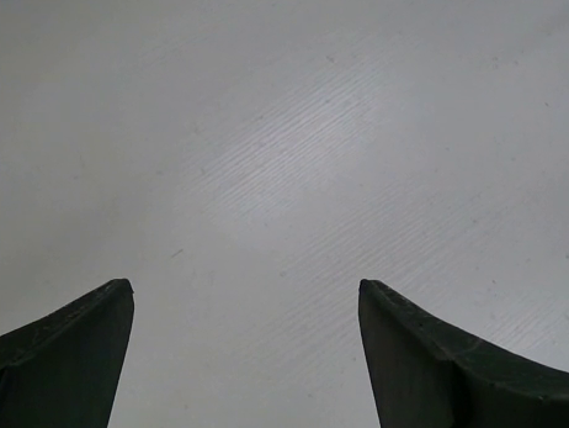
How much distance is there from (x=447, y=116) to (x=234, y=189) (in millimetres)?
188

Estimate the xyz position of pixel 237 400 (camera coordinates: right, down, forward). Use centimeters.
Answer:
(-3.5, 13.8, 35.0)

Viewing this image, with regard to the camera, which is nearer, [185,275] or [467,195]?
[185,275]

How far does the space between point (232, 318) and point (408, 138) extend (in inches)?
8.01

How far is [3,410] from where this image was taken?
0.073 metres

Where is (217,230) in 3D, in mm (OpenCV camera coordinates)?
(-52, 13, 371)

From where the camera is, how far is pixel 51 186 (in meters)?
0.361

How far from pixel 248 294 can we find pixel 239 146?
11.7 centimetres

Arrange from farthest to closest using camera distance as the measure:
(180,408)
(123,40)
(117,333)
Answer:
(123,40)
(180,408)
(117,333)

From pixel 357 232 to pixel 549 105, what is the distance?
0.204 metres

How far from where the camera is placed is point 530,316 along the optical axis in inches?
15.32

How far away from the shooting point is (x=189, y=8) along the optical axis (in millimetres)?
401

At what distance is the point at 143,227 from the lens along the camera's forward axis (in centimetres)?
36.5

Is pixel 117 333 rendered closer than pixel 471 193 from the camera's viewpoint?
Yes

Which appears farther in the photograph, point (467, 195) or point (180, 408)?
point (467, 195)

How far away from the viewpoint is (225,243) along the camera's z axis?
37.0cm

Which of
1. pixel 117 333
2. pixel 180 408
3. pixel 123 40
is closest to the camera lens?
pixel 117 333

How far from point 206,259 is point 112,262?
7.1 cm

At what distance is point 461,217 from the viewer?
0.397 meters

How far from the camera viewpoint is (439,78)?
417 millimetres

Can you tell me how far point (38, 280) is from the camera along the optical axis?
0.348 meters

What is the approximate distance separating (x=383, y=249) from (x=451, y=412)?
1.022 feet

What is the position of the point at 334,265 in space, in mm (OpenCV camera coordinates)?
(38, 41, 377)
